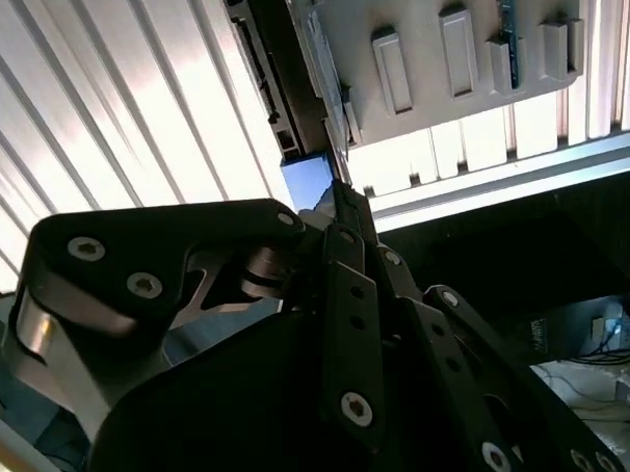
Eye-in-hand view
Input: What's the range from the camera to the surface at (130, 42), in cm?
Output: 29 cm
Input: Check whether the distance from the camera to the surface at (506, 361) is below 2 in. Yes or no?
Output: No
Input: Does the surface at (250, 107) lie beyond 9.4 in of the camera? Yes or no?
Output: Yes
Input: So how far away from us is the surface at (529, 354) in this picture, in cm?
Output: 105 cm
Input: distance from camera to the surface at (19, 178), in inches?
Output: 14 in
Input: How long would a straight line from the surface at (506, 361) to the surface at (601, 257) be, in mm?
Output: 1146 mm
